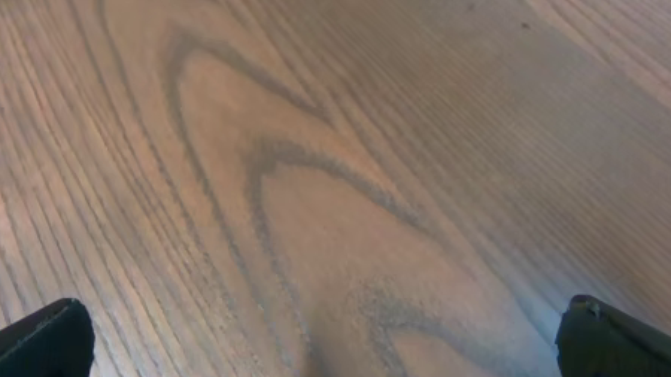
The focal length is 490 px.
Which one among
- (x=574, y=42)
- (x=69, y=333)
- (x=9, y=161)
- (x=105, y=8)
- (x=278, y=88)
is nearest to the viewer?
(x=69, y=333)

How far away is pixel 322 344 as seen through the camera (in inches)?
7.93

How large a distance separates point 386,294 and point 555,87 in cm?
17.5

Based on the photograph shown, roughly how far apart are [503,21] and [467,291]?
0.20 metres

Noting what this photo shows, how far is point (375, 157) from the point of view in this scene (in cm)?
25.3

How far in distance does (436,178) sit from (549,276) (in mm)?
69

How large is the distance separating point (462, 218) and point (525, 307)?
4.8cm

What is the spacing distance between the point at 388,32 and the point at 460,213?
0.438 ft

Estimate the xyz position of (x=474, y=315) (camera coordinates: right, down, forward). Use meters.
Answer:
(0.060, 0.055, 0.215)

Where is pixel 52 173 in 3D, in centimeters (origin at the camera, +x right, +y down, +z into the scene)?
(-13.7, -0.7, 22.8)

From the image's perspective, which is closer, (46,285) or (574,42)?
(46,285)

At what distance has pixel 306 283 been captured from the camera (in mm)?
214

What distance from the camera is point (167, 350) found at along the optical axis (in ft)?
0.63

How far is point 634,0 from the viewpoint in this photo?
353 millimetres

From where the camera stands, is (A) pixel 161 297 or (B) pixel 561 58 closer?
(A) pixel 161 297

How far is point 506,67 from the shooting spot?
0.30 m

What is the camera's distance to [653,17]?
34.4 cm

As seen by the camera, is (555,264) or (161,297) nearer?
(161,297)

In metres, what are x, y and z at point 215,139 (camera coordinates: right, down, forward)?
(-0.062, -0.026, 0.249)

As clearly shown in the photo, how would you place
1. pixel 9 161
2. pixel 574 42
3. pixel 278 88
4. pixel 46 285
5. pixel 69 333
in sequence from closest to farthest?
pixel 69 333
pixel 46 285
pixel 9 161
pixel 278 88
pixel 574 42

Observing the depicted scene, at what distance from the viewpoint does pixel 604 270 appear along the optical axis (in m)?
0.23

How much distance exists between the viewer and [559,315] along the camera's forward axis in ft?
0.72

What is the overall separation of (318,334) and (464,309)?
65 millimetres
